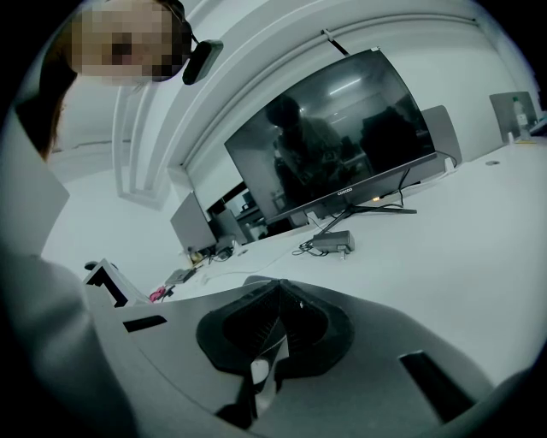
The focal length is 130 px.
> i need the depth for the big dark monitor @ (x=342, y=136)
28.7 centimetres.
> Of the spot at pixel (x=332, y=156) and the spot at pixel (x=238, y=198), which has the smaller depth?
The spot at pixel (x=332, y=156).
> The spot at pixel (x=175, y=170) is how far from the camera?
111.4 centimetres.
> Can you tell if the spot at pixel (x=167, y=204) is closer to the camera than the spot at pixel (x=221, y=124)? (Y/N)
N.
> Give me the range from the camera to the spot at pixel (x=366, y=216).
36.5 centimetres.
